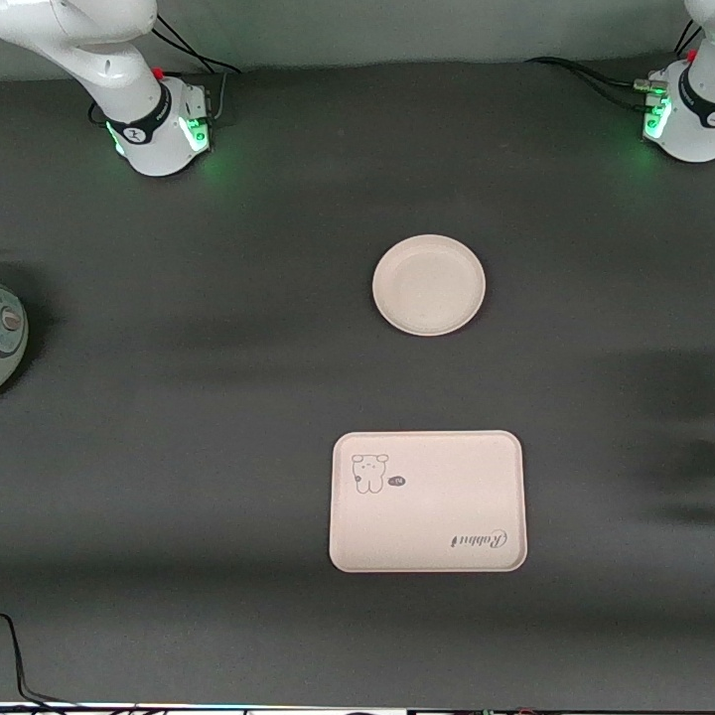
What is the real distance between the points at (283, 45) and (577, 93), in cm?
60.2
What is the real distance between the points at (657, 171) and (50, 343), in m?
1.156
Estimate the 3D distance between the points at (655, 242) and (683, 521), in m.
0.491
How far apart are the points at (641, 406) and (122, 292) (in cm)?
93.3
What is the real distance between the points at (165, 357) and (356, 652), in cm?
58.6
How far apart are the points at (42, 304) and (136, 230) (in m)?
0.214
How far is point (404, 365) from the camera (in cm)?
111.1
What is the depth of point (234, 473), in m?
1.055
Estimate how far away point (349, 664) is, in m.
0.952
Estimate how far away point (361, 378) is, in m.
1.106
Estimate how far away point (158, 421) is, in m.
1.092
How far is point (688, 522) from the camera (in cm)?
99.7
